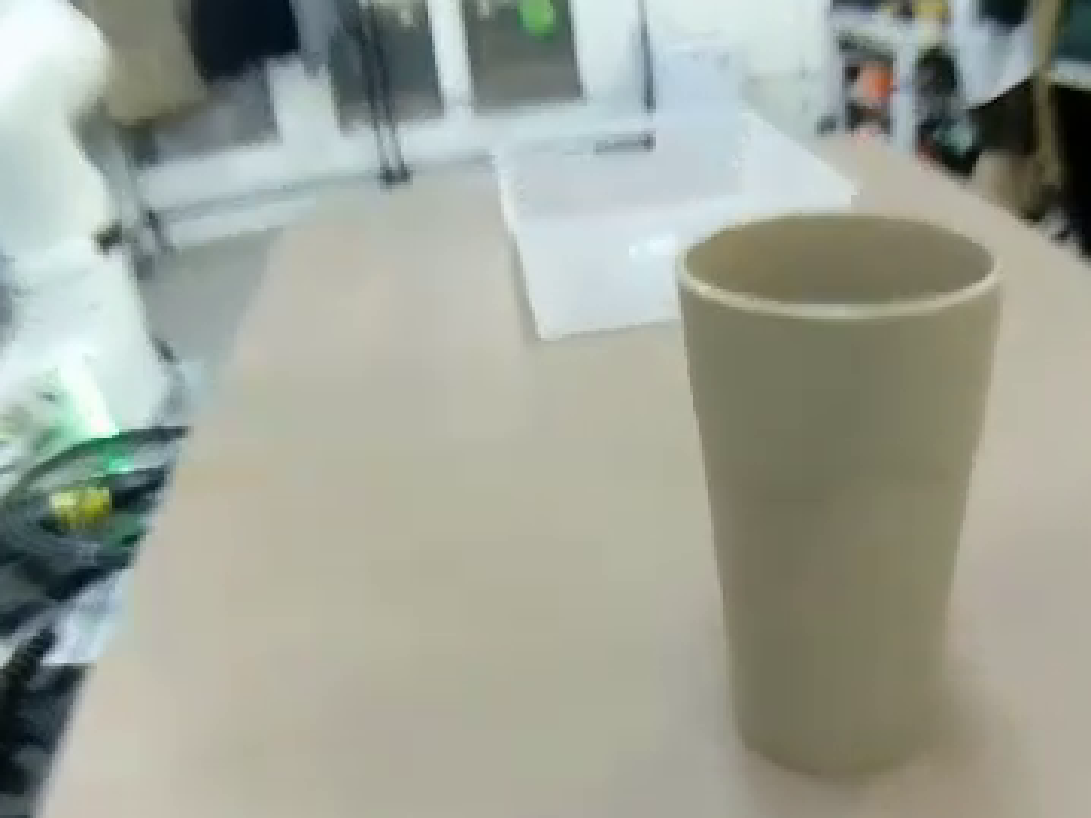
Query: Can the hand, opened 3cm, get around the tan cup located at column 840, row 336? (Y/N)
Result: N.
